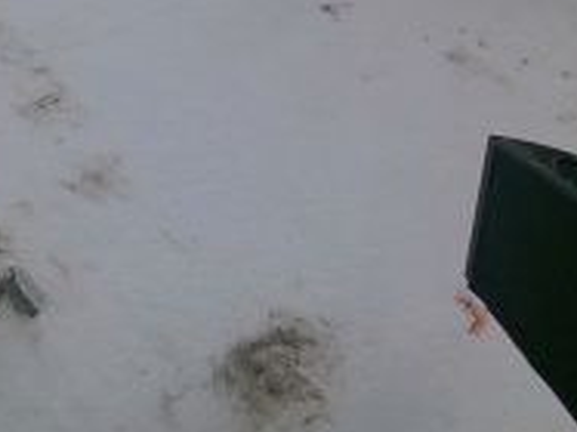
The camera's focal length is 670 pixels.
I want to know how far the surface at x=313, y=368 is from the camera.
164mm

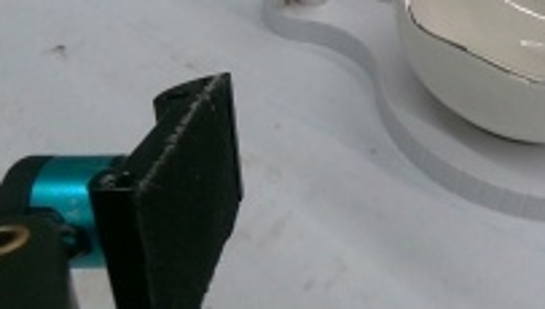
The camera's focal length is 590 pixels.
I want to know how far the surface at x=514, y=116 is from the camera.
220mm

